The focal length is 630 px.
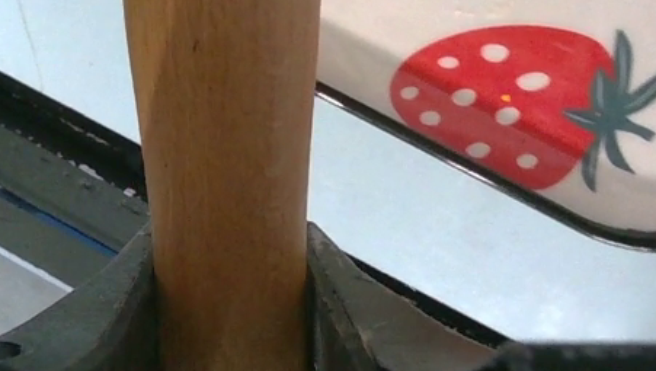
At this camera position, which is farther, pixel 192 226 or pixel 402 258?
pixel 402 258

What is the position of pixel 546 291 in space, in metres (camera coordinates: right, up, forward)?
(0.093, -0.046, 0.291)

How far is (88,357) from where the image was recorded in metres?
0.069

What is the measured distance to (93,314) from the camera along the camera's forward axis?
85 millimetres

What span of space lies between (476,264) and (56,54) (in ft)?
0.721

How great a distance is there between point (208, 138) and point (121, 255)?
1.49 inches

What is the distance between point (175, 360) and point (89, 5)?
0.675 feet

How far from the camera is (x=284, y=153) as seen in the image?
9.4 cm

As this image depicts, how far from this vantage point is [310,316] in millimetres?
115

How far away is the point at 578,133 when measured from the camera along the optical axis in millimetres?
233

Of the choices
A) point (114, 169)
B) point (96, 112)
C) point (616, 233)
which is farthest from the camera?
point (114, 169)

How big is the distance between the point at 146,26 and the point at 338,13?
0.153 metres

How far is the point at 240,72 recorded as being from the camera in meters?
0.085

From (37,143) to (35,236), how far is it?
0.085 meters

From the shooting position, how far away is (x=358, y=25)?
0.753 feet

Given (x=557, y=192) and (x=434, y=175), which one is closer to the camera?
(x=557, y=192)

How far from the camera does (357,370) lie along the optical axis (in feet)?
0.262

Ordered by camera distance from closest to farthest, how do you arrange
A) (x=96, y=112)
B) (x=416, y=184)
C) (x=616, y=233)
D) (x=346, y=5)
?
1. (x=346, y=5)
2. (x=616, y=233)
3. (x=416, y=184)
4. (x=96, y=112)

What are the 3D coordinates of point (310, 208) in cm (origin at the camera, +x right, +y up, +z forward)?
(-0.9, -1.1, 30.0)

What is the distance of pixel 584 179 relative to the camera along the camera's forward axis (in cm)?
24.0

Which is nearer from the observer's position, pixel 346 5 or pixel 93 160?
pixel 346 5

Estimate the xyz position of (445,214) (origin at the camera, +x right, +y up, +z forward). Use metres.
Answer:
(0.049, -0.012, 0.279)
